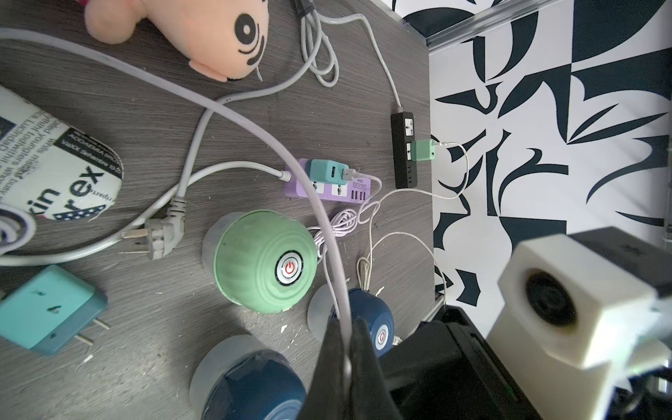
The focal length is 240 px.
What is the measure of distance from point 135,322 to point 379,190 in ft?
1.358

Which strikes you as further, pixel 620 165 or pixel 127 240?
pixel 620 165

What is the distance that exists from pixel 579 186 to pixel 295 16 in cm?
66.2

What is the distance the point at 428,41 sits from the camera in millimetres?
678

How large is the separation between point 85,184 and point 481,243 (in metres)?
0.780

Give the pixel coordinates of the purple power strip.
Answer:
[327,189]

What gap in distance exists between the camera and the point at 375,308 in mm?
318

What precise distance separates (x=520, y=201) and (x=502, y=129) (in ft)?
0.592

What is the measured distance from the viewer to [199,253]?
255mm

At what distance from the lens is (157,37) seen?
8.85 inches

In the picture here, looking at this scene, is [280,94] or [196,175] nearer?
[196,175]

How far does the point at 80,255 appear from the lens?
7.39 inches

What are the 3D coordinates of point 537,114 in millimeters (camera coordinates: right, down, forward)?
(465, -196, 561)

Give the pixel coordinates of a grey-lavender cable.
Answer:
[332,261]

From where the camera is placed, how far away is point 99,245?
0.641ft

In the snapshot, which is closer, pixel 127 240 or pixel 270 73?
pixel 127 240

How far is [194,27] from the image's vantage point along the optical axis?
0.183 m

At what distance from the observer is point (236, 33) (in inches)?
7.98

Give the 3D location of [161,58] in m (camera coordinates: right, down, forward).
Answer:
(-0.176, -0.130, 0.227)
